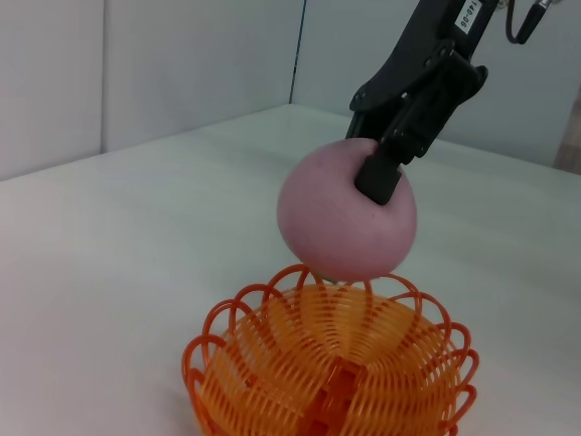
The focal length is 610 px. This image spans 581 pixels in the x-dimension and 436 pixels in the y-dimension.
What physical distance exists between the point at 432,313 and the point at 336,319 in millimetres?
88

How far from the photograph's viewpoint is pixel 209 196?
524mm

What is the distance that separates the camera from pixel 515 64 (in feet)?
2.484

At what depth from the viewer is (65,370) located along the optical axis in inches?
11.83

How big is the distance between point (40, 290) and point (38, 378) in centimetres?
8.0

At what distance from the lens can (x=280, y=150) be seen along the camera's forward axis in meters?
0.671

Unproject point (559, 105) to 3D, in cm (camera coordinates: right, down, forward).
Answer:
(32.8, -13.8, 75.4)

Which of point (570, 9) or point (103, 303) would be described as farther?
point (570, 9)

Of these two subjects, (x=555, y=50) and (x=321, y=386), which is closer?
(x=321, y=386)

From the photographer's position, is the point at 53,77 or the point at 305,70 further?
the point at 305,70

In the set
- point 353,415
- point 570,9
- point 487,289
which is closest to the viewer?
point 353,415

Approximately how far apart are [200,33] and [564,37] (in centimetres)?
42.6

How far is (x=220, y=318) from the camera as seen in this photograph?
0.356 metres

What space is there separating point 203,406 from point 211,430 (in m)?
0.014

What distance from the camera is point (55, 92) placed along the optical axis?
0.516 meters

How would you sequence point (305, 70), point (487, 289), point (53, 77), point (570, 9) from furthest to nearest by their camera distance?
1. point (305, 70)
2. point (570, 9)
3. point (53, 77)
4. point (487, 289)

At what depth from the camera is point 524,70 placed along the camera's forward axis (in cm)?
75.6

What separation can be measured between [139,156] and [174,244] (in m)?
0.185

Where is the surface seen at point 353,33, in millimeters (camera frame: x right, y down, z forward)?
(84, -246, 819)

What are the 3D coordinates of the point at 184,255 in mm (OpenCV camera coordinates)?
(-73, 26, 422)

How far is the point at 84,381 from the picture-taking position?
0.970ft

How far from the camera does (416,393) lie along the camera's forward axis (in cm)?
29.5

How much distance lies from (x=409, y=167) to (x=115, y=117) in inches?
12.32
